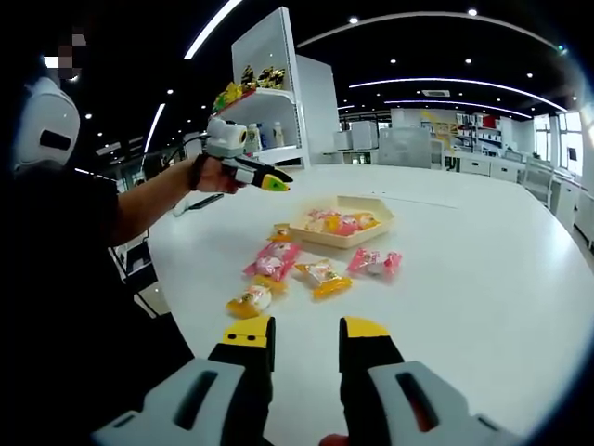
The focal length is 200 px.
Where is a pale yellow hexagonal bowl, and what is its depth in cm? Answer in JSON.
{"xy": [347, 204], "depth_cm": 47.1}
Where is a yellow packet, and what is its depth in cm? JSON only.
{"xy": [254, 299], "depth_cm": 20.9}
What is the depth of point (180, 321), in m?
0.20
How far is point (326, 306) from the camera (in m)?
0.21
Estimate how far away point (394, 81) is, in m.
3.67
